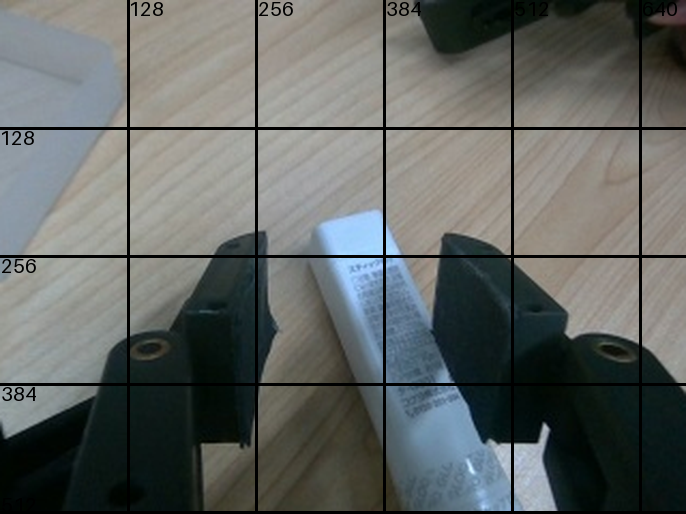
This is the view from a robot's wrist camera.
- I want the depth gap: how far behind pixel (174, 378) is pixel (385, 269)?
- 5.6 centimeters
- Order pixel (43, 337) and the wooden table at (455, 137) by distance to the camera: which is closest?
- Pixel (43, 337)
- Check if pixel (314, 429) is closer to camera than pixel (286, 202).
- Yes
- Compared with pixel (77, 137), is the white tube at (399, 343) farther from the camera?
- No
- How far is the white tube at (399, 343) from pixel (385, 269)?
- 1.9 centimeters
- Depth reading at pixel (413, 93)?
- 17.5 centimeters
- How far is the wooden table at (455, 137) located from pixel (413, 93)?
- 2.4 centimeters
